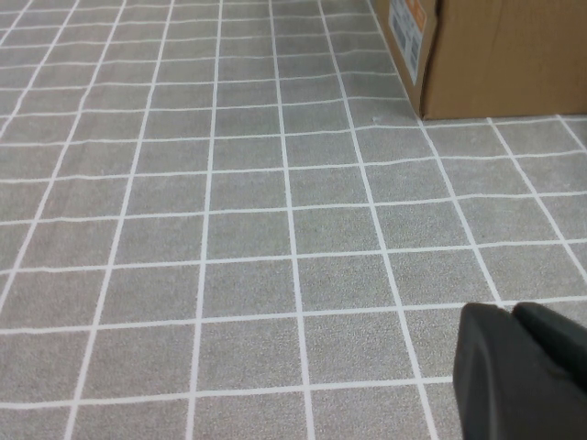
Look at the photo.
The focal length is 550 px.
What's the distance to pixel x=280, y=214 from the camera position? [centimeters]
32.4 cm
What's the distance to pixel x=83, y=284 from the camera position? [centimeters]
28.8 cm
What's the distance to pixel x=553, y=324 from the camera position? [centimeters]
10.0 cm
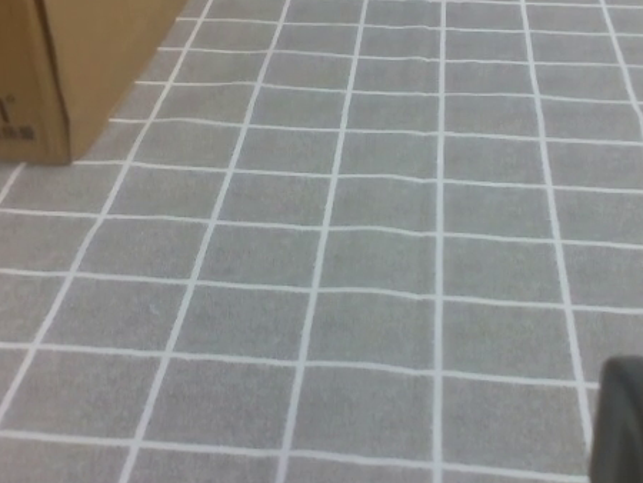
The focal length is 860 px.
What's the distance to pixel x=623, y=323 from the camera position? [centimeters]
31.1 cm
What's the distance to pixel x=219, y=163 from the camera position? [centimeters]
39.7 cm
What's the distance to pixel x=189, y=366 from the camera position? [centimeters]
30.0 cm
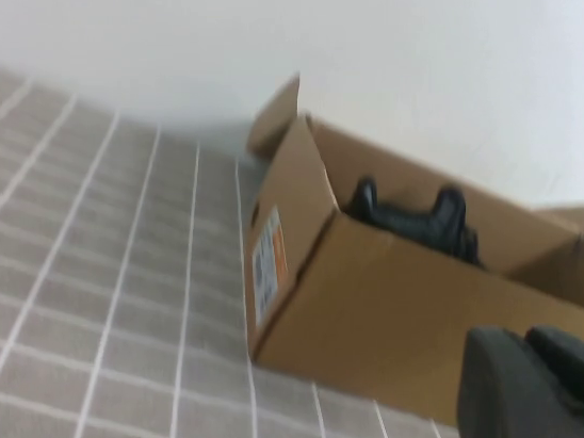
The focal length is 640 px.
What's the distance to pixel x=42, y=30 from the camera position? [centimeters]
70.4 cm
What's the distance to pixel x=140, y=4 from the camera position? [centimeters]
70.4 cm
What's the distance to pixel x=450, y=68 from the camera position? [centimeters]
78.1 cm
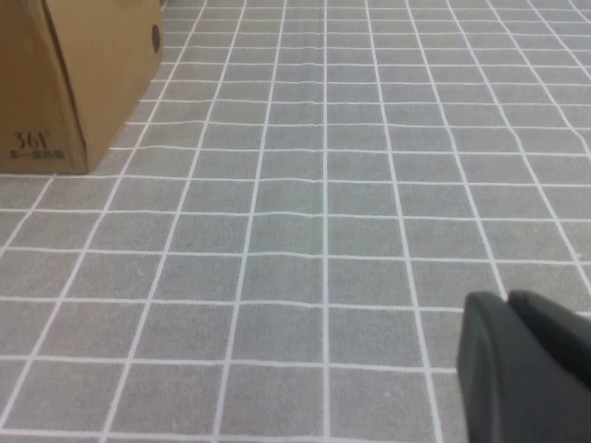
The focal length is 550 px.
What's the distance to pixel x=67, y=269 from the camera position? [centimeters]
32.2 cm
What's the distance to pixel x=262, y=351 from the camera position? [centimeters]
27.4 cm
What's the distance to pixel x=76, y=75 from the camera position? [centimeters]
36.2 cm
